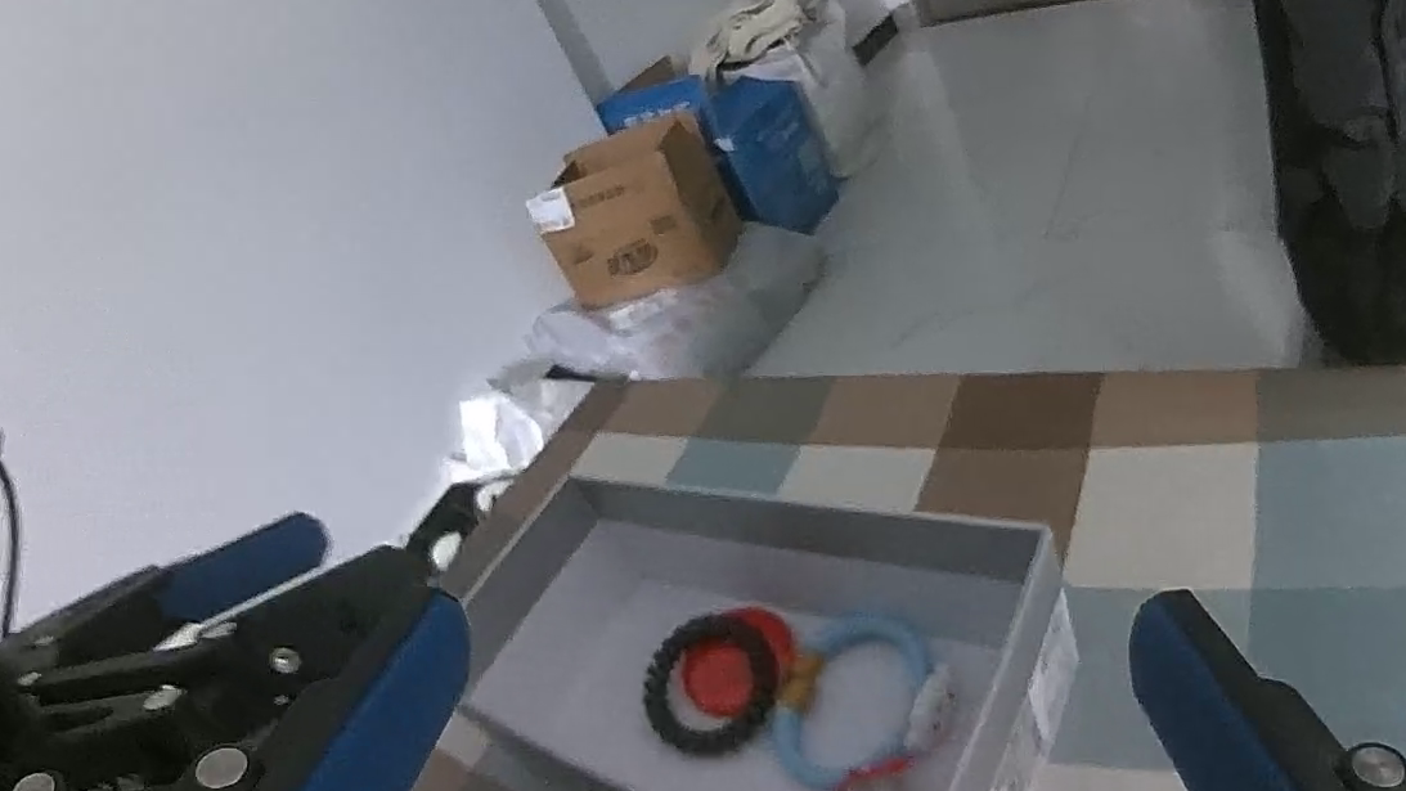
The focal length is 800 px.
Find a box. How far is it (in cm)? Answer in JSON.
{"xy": [636, 216], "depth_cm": 115.9}
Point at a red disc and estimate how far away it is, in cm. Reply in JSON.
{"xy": [714, 669], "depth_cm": 25.6}
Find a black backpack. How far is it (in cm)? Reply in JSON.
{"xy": [1400, 48], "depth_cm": 27.0}
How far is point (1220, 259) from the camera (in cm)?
99.1
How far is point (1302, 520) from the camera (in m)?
0.215
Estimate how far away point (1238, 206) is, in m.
1.069
